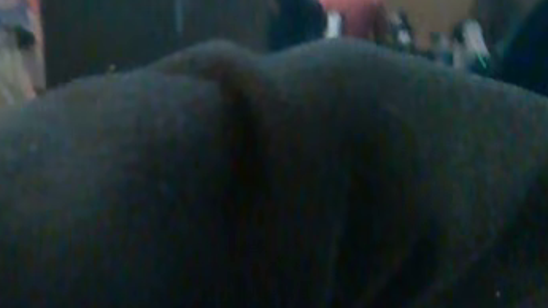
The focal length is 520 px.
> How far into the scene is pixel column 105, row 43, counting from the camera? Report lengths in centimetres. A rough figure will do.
104
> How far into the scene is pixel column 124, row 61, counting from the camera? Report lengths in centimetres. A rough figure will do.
108
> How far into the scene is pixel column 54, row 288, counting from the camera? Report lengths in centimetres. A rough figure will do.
7
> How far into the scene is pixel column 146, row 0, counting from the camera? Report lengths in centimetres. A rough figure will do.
108
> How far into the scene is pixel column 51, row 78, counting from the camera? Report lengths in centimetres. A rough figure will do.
98
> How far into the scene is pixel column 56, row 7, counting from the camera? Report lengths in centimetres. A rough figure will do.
95
